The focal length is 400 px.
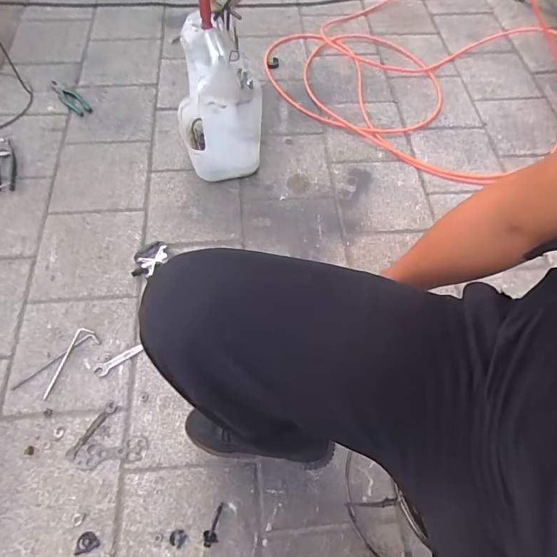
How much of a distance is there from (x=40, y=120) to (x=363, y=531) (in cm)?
129.3

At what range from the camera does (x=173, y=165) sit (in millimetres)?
1110

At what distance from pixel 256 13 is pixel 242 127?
0.74 meters

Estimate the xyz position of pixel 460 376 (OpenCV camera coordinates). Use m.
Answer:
(0.171, 0.092, 0.376)

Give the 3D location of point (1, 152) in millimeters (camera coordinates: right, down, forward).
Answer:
(-729, -332, 1073)

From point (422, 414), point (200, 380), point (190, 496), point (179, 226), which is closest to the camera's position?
point (200, 380)

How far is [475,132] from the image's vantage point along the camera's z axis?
1.23 meters

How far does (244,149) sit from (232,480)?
0.75 metres

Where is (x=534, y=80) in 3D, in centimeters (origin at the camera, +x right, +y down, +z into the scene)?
(85.7, -66.3, 134.5)

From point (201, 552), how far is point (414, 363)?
22.07 inches

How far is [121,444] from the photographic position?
0.78 metres

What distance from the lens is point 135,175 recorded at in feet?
3.56

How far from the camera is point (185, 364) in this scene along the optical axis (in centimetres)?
33.3

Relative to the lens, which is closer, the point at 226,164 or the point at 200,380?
the point at 200,380

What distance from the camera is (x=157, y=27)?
133.8 cm

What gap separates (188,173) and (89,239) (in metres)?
0.30

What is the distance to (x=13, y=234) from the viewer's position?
0.98m

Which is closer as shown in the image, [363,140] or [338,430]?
[338,430]

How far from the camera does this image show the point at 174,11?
4.682ft

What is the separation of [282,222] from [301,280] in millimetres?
666

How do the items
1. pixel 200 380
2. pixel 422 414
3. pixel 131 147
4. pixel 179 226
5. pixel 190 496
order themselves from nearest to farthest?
pixel 200 380 < pixel 422 414 < pixel 190 496 < pixel 179 226 < pixel 131 147

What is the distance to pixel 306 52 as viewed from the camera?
135.1 cm

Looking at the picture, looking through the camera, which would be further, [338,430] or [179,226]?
[179,226]
